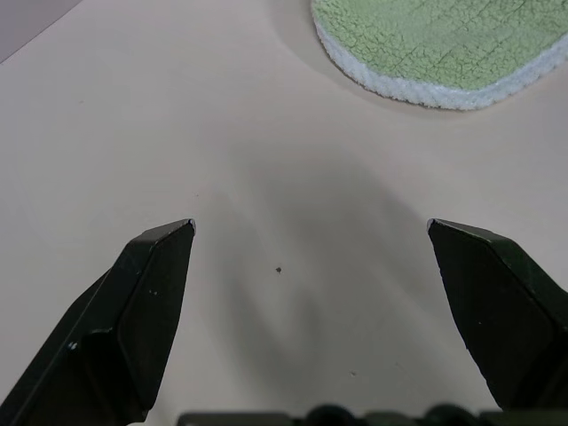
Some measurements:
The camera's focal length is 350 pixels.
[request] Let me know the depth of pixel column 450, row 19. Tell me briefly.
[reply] Approximately 0.168 meters.
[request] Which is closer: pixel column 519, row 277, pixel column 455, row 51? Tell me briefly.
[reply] Pixel column 519, row 277, I think.
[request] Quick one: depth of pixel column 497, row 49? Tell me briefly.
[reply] 0.160 meters or so.
